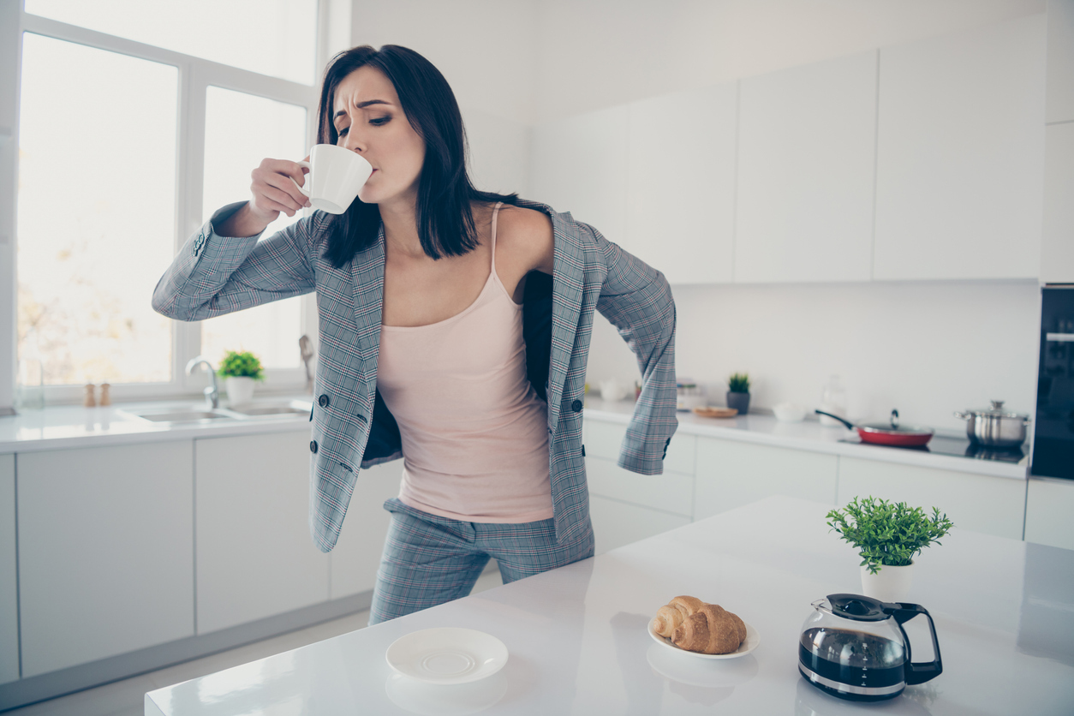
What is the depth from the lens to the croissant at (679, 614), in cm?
80.3
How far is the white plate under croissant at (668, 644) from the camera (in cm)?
77.8
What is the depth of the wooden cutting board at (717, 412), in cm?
296.7
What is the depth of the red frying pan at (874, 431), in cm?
233.0
